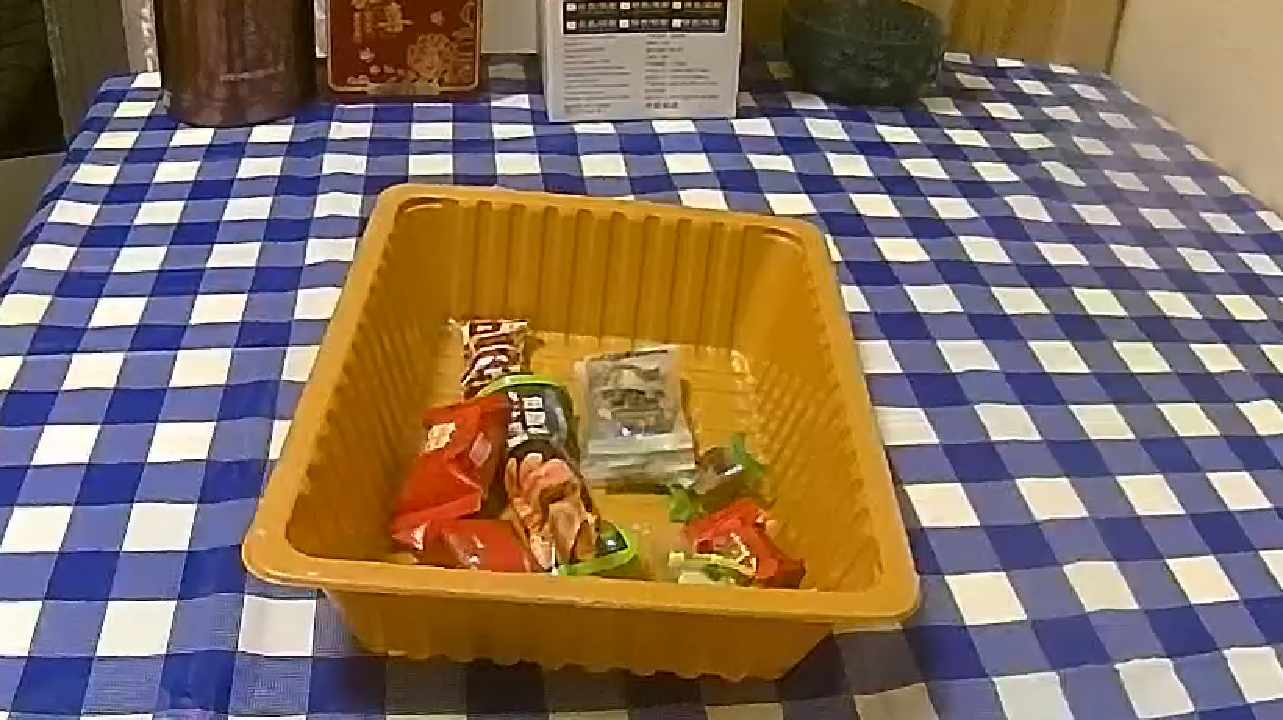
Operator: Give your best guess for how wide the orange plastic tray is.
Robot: 8.4 inches.
